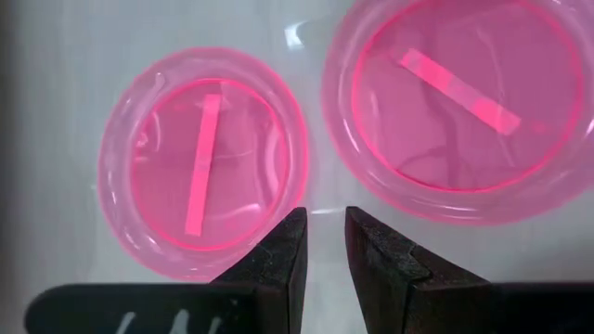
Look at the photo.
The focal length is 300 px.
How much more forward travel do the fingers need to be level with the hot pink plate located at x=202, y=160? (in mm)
101 millimetres.
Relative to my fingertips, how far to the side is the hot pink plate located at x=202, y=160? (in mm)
77 millimetres to the left.
